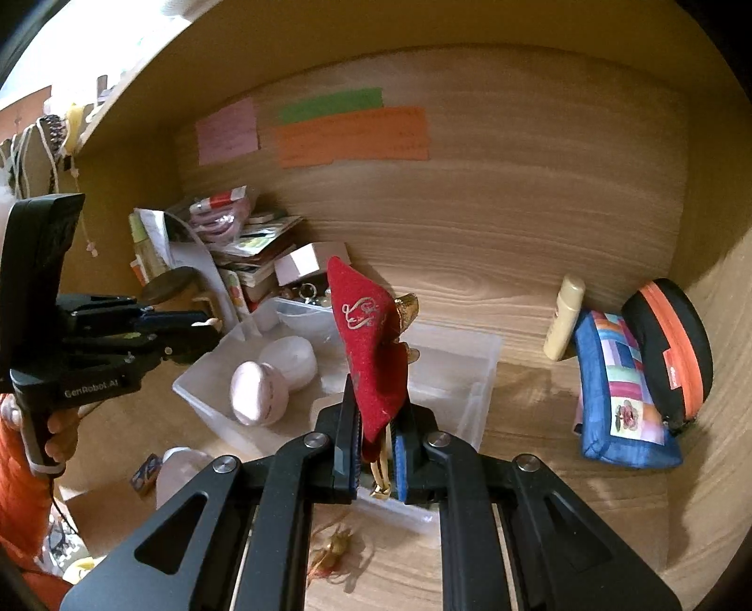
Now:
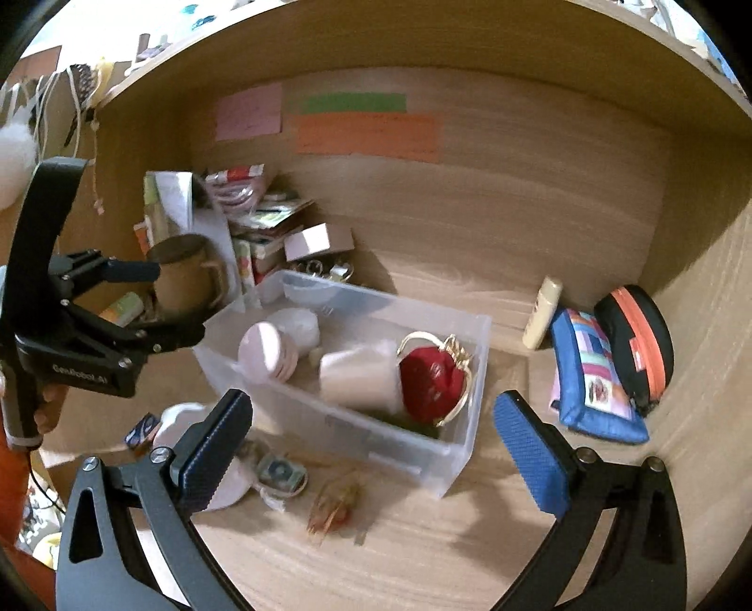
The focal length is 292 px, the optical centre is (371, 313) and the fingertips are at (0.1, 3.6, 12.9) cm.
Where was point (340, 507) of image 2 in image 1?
[327, 556]
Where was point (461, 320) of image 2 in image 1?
[469, 340]
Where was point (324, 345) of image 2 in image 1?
[322, 374]
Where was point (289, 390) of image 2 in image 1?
[278, 434]
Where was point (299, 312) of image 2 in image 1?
[294, 341]
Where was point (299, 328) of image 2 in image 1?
[294, 359]
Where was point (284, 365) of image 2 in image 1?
[272, 405]
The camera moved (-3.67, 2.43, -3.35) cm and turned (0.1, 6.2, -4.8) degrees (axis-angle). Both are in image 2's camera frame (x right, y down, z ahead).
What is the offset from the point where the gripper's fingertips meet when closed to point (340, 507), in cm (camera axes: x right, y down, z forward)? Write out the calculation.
In image 1: (327, 556)
Lens distortion: too large to triangulate
Estimated depth ≈ 17.7 cm
Right of the camera ≈ -2.3 cm
Down from the camera ≈ 14.1 cm
From the fingertips = (right, down, depth) - fingertips = (-2.3, 14.1, 17.7) - (0.1, 3.6, 12.9) = (-2.4, 10.5, 4.8) cm
Between the fingers? no
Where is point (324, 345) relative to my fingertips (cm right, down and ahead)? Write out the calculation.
In image 1: (322, 374)
Lens distortion: small
Without the rotation = (322, 374) rotated by (-0.1, -6.2, 4.8) degrees = (284, 370)
Parallax in x = 284 - 324 = -40 px
Pixels from centre = 284 - 371 = -87 px
Depth = (focal length × move right - pixels from centre × move ahead) / parallax = (292 × (-3.67) - (-87) × (-3.35)) / (-40) = (-1071.64 - 291.45) / (-40) = -1363.09 / (-40) = 34.1 cm
Right of the camera = (x - centre x) × depth / focal length = (324 - 371) × 34.1 / 292 = -5.5 cm
Down from the camera = (y - centre y) × depth / focal length = (345 - 313) × 34.1 / 292 = 3.7 cm
From the fingertips = (right, down, depth) - fingertips = (-5.5, 3.7, 34.1) - (0.1, 3.6, 12.9) = (-5.6, 0.1, 21.2) cm
Between the fingers? no
